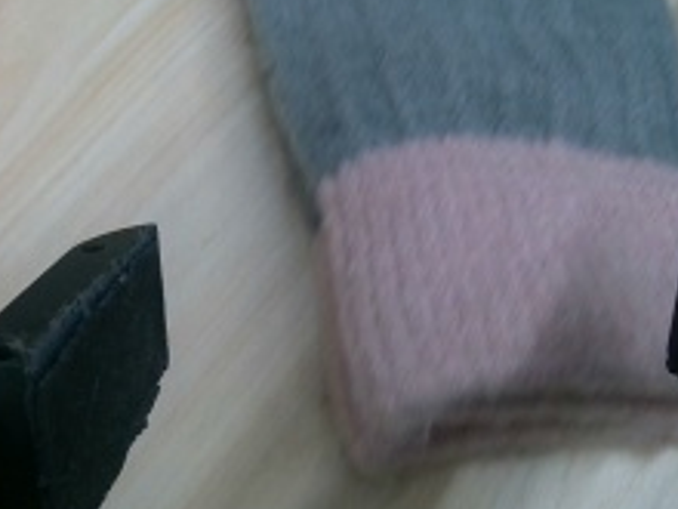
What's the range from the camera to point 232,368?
0.147 m
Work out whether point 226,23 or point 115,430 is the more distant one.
point 226,23
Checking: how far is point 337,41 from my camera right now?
0.158 m
